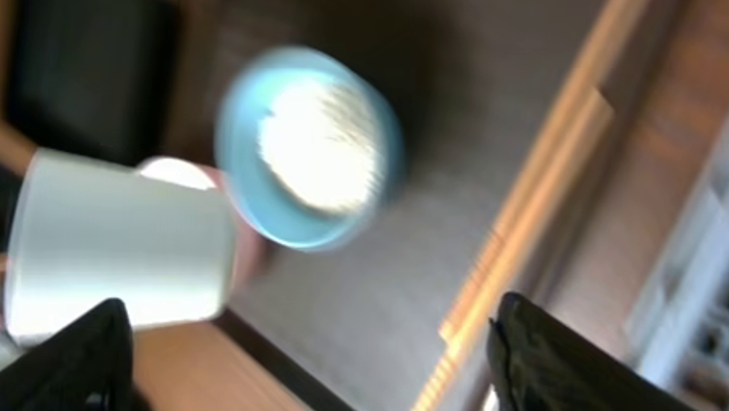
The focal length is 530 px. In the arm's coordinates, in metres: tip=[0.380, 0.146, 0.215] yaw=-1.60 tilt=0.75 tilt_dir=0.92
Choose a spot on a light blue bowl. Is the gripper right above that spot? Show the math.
Light blue bowl: pixel (294, 225)
Going straight down, the gripper lands at: (559, 212)
Gap right in the image ≈ -0.153 m
Gap up in the image ≈ -0.019 m
Image right, in the arm's axes = (cos(yaw), sin(yaw)) = (cos(-1.60), sin(-1.60)) = (-0.029, -1.000)
Image up, in the arm's axes = (-sin(yaw), cos(yaw)) = (1.000, -0.029)
Move = gap right × image right + gap up × image up = -0.153 × (-0.029, -1.000) + (-0.019) × (1.000, -0.029) = (-0.015, 0.154) m
Target = tip + move = (0.380, 0.146) + (-0.015, 0.154) = (0.365, 0.300) m
Length of the move = √((-0.015)² + 0.154²) = 0.155 m
Lined up (within 0.02 m)? 0.155 ≥ 0.02, so no
